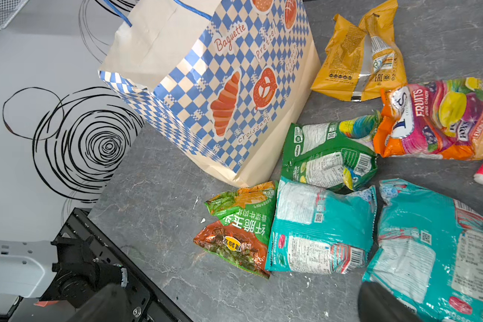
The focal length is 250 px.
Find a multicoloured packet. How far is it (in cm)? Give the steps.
Location: (443, 116)
Edges: (439, 80), (448, 158)
Span in pixels = √((448 - 439)² + (158 - 80)²) = 79 px
True span ≈ 10.4 cm
Depth = focal length · true span / span in pixels = 250 · 10.4 / 79 = 32.9 cm
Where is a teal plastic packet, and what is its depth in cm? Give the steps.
Location: (322, 227)
Edges: (272, 223), (372, 233)
Span in pixels = √((372 - 272)² + (233 - 223)²) = 100 px
True span ≈ 13.0 cm
Depth = focal length · true span / span in pixels = 250 · 13.0 / 100 = 32.5 cm
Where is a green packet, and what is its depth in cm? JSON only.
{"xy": [329, 155], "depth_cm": 35.8}
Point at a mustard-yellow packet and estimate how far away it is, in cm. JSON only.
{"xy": [364, 65], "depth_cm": 41.5}
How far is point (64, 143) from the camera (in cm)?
65.6
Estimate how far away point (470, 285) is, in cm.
24.4
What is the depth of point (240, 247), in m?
0.376
